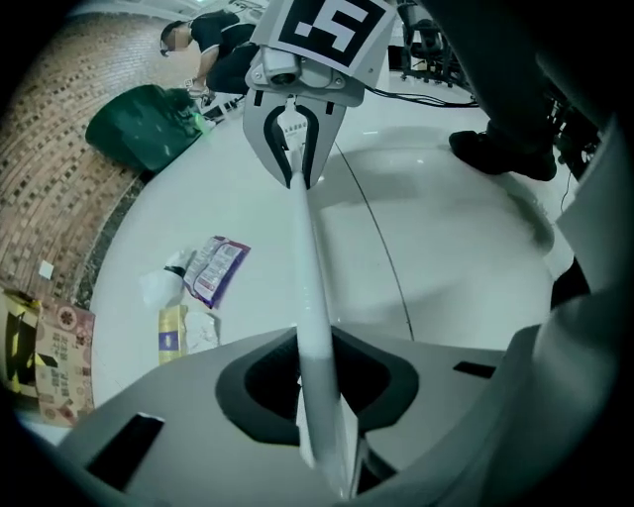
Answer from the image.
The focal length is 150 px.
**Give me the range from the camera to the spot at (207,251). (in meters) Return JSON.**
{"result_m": 0.215}

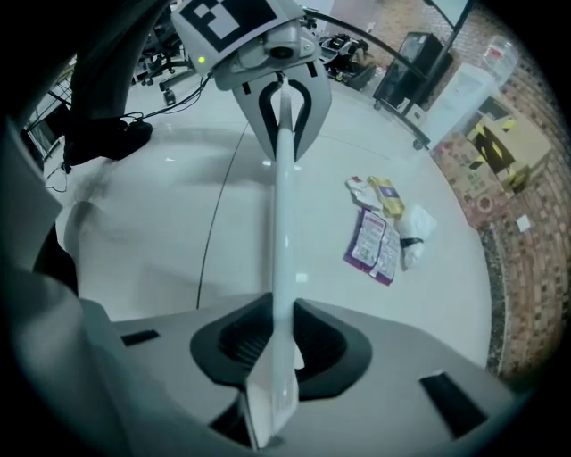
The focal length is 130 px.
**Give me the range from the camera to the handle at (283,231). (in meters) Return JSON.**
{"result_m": 0.116}

